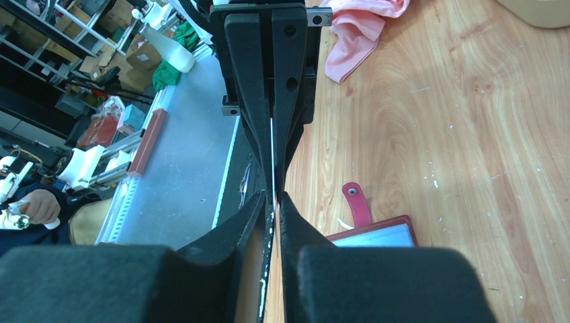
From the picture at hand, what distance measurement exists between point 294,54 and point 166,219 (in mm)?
502

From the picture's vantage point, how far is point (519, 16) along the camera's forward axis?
0.324 metres

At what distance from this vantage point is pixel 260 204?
12.5 cm

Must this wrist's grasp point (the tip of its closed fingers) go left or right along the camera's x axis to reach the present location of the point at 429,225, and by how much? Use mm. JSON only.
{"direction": "right", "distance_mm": 153}

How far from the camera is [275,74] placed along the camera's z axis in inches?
7.21

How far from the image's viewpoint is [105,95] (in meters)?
3.609

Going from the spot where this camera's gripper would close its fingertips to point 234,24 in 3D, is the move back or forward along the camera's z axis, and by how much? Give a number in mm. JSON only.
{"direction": "forward", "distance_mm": 19}

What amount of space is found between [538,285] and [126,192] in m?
0.805

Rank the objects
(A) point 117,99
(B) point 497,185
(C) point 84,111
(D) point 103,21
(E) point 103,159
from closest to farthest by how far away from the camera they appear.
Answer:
(B) point 497,185 < (E) point 103,159 < (A) point 117,99 < (D) point 103,21 < (C) point 84,111

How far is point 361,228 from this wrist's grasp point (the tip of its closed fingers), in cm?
20.4

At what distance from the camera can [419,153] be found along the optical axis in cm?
32.9

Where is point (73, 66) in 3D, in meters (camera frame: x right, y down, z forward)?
(-2.809, -1.257, 3.850)

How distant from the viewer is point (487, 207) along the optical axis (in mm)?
265

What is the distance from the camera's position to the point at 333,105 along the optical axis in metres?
0.450

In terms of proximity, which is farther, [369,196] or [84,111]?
[84,111]

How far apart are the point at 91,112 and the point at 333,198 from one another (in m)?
4.674

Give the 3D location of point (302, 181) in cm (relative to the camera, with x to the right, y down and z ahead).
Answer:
(2.8, 3.1, 41.6)

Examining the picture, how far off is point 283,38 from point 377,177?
0.228 metres

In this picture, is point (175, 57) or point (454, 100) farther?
point (175, 57)

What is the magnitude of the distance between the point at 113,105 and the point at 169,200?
338.2 cm

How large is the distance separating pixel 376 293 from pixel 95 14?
4732mm

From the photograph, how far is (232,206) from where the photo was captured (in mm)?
473

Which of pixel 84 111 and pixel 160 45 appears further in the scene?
pixel 84 111

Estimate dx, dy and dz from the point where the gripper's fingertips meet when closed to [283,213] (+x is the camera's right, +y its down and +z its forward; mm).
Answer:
(6, 1, -39)

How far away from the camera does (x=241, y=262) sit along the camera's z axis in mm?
75

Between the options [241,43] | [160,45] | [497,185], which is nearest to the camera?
[241,43]

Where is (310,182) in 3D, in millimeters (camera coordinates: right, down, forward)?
(40, 32, 405)
